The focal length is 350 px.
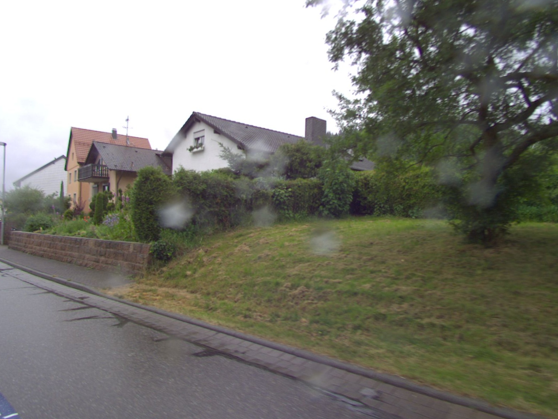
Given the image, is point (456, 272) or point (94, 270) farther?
point (94, 270)

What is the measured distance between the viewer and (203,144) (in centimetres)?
2220

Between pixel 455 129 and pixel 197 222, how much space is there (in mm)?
7069

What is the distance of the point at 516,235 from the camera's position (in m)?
6.76

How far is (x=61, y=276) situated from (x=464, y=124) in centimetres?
1074

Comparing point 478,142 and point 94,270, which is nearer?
point 478,142

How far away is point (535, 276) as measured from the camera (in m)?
5.11

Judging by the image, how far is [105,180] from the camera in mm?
30930

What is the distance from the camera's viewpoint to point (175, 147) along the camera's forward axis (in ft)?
80.2

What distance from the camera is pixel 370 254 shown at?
7.01m

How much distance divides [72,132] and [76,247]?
38907 millimetres

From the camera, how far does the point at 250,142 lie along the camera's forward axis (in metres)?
19.0

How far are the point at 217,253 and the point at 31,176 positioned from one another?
189ft

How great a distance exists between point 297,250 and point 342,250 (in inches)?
42.6

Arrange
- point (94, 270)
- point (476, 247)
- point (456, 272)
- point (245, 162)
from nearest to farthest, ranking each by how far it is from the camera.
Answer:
point (456, 272)
point (476, 247)
point (94, 270)
point (245, 162)

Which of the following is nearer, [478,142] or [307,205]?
[478,142]

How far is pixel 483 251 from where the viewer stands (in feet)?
20.3

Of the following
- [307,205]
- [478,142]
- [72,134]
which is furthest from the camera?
[72,134]

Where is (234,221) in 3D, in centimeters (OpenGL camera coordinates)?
(-143, -38, -1103)

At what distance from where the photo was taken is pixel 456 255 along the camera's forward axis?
20.3ft

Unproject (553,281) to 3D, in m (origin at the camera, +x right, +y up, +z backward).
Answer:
(3.67, -0.94, -4.92)

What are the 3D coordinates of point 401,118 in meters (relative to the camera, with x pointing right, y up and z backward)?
(1.98, 1.43, -5.82)

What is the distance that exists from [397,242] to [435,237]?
0.88 m
